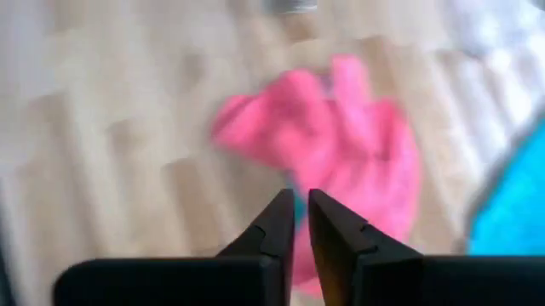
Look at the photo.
Please estimate how far the pink towel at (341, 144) lies ahead of the gripper tips along its pointing axis.
18.1 cm
Estimate the left/right move needed to align the gripper with the pink towel.
Right: 5.6 cm
